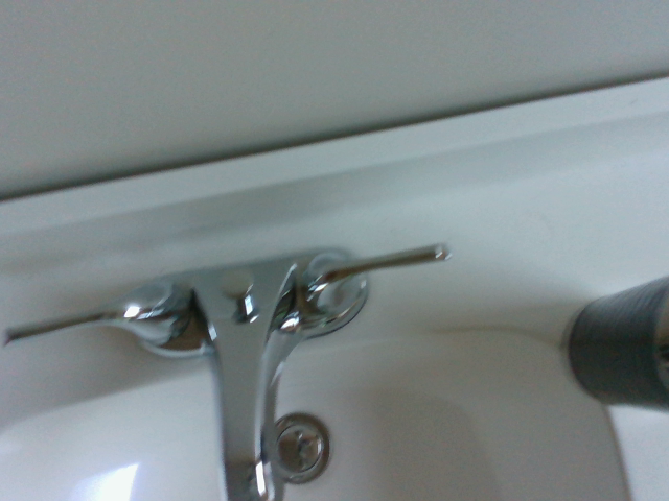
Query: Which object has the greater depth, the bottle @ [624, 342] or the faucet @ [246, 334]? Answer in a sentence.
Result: Checking the bottle @ [624, 342] against the faucet @ [246, 334], the farther from the camera turns out to be the faucet.
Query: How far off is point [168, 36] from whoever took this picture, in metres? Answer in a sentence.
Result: The camera is separated from point [168, 36] by 0.264 metres.
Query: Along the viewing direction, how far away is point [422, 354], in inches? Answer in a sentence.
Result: The camera is separated from point [422, 354] by 15.0 inches.
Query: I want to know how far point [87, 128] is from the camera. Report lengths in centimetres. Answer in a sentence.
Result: Point [87, 128] is at a depth of 32.5 centimetres.
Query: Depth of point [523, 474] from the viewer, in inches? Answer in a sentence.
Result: In camera coordinates, point [523, 474] has a depth of 14.5 inches.
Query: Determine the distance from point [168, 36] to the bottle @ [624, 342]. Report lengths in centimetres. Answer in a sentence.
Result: The segment joining point [168, 36] and the bottle @ [624, 342] has a length of 24.2 centimetres.
